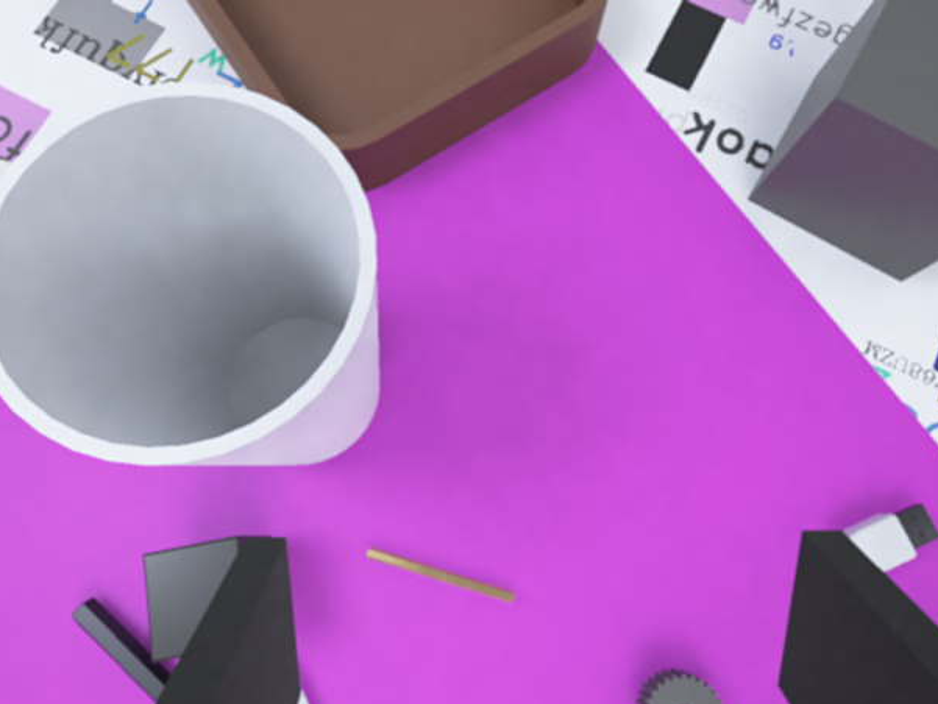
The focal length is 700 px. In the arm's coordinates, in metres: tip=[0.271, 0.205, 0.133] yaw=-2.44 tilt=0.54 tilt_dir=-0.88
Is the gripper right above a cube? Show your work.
Cube: at (884, 141)
Spot straight below the gripper: (488, 564)
Error right in the image ≈ 0.118 m
Error up in the image ≈ 0.121 m
Image right, in the arm's axes = (cos(yaw), sin(yaw)) = (cos(-2.44), sin(-2.44)) = (-0.764, -0.645)
Image up, in the arm's axes = (-sin(yaw), cos(yaw)) = (0.645, -0.764)
Move = error right × image right + error up × image up = 0.118 × (-0.764, -0.645) + 0.121 × (0.645, -0.764) = (-0.012, -0.169) m
New position = tip + move = (0.271, 0.205) + (-0.012, -0.169) = (0.259, 0.036) m
Distance to move = √((-0.012)² + (-0.169)²) = 0.169 m
Lined up (within 0.02 m)? 0.169 ≥ 0.02, so no
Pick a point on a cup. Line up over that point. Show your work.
Cup: at (181, 283)
Spot straight below the gripper: (488, 564)
Error right in the image ≈ -0.087 m
Error up in the image ≈ 0.079 m
Image right, in the arm's axes = (cos(yaw), sin(yaw)) = (cos(-2.44), sin(-2.44)) = (-0.764, -0.645)
Image up, in the arm's axes = (-sin(yaw), cos(yaw)) = (0.645, -0.764)
Move = error right × image right + error up × image up = -0.087 × (-0.764, -0.645) + 0.079 × (0.645, -0.764) = (0.117, -0.004) m
New position = tip + move = (0.271, 0.205) + (0.117, -0.004) = (0.388, 0.201) m
Distance to move = √(0.117² + (-0.004)²) = 0.117 m
Already lined up (within 0.02 m)? 0.117 ≥ 0.02, so no
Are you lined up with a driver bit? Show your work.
Driver bit: at (440, 575)
Spot straight below the gripper: (488, 564)
Error right in the image ≈ -0.016 m
Error up in the image ≈ -0.003 m
Image right, in the arm's axes = (cos(yaw), sin(yaw)) = (cos(-2.44), sin(-2.44)) = (-0.764, -0.645)
Image up, in the arm's axes = (-sin(yaw), cos(yaw)) = (0.645, -0.764)
Move = error right × image right + error up × image up = -0.016 × (-0.764, -0.645) + (-0.003) × (0.645, -0.764) = (0.010, 0.013) m
New position = tip + move = (0.271, 0.205) + (0.010, 0.013) = (0.281, 0.218) m
Distance to move = √(0.010² + 0.013²) = 0.016 m
Lined up (within 0.02 m)? 0.016 < 0.02, so yes
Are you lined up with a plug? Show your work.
Plug: at (893, 536)
Spot straight below the gripper: (488, 564)
Error right in the image ≈ 0.131 m
Error up in the image ≈ 0.007 m
Image right, in the arm's axes = (cos(yaw), sin(yaw)) = (cos(-2.44), sin(-2.44)) = (-0.764, -0.645)
Image up, in the arm's axes = (-sin(yaw), cos(yaw)) = (0.645, -0.764)
Move = error right × image right + error up × image up = 0.131 × (-0.764, -0.645) + 0.007 × (0.645, -0.764) = (-0.096, -0.090) m
New position = tip + move = (0.271, 0.205) + (-0.096, -0.090) = (0.175, 0.115) m
Distance to move = √((-0.096)² + (-0.090)²) = 0.132 m
Lined up (within 0.02 m)? 0.132 ≥ 0.02, so no
